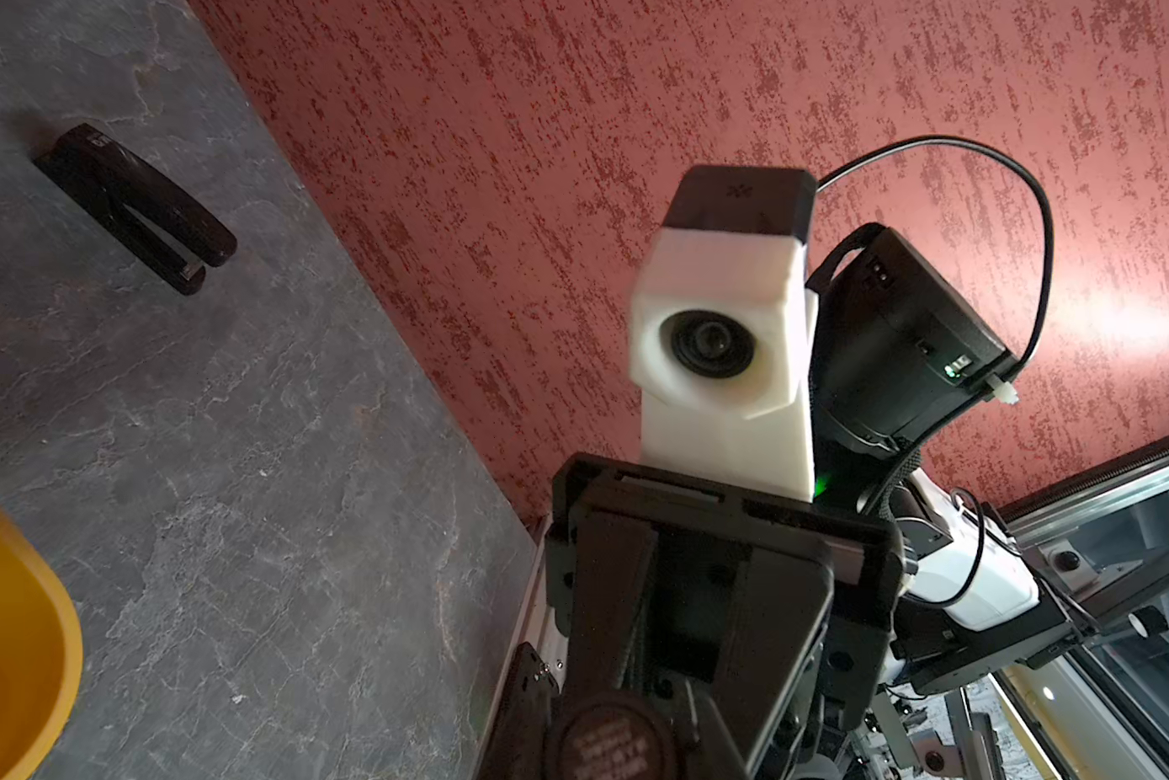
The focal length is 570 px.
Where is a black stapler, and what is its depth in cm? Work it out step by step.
Pixel: (136, 210)
Endpoints: (110, 233), (163, 173)
Size in pixels = sqrt((163 - 110)^2 + (233 - 173)^2) = 80 px
Physical size: about 5.1 cm
Distance = focal length * physical size / size in pixels = 570 * 5.1 / 80 = 36.3 cm
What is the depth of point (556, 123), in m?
0.63
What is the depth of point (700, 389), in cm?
13.3
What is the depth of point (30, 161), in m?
0.34
